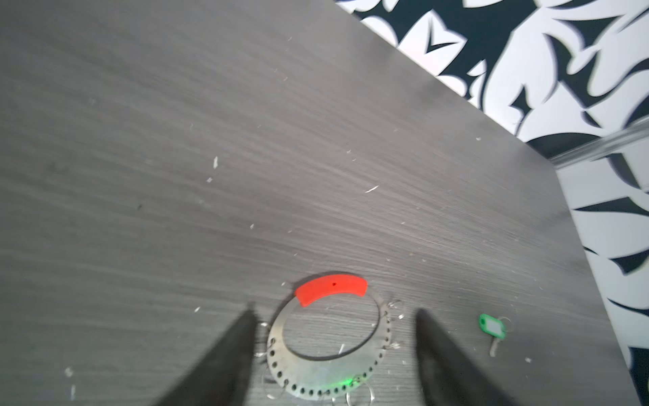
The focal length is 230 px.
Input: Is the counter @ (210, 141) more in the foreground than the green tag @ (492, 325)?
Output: yes
